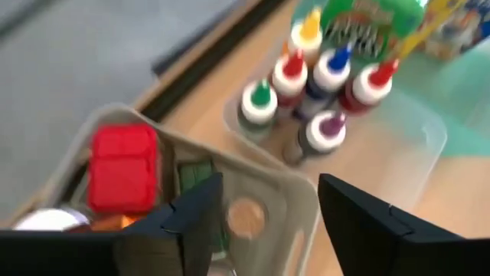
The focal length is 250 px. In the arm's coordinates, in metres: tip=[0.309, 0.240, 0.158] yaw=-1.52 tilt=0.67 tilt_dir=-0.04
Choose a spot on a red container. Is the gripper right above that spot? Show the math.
Red container: pixel (123, 167)
Spot straight below the gripper: (251, 202)
Gap right in the picture ≈ -0.097 m
Gap up in the picture ≈ 0.023 m
Picture right, in the arm's axes = (cos(yaw), sin(yaw)) = (cos(-1.52), sin(-1.52)) = (0.051, -0.999)
Picture up, in the arm's axes = (-sin(yaw), cos(yaw)) = (0.999, 0.051)
Move = gap right × picture right + gap up × picture up = -0.097 × (0.051, -0.999) + 0.023 × (0.999, 0.051) = (0.018, 0.098) m
Goal = tip + move = (0.309, 0.240) + (0.018, 0.098) = (0.327, 0.338) m
Distance to move = √(0.018² + 0.098²) = 0.100 m
Lined up (within 0.02 m)? 0.100 ≥ 0.02, so no
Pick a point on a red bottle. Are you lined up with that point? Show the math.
Red bottle: pixel (366, 89)
Spot straight below the gripper: (251, 202)
Gap right in the picture ≈ 0.094 m
Gap up in the picture ≈ 0.088 m
Picture right, in the arm's axes = (cos(yaw), sin(yaw)) = (cos(-1.52), sin(-1.52)) = (0.051, -0.999)
Picture up, in the arm's axes = (-sin(yaw), cos(yaw)) = (0.999, 0.051)
Move = gap right × picture right + gap up × picture up = 0.094 × (0.051, -0.999) + 0.088 × (0.999, 0.051) = (0.093, -0.089) m
Goal = tip + move = (0.309, 0.240) + (0.093, -0.089) = (0.402, 0.151) m
Distance to move = √(0.093² + (-0.089)²) = 0.129 m
Lined up (within 0.02 m)? 0.129 ≥ 0.02, so no
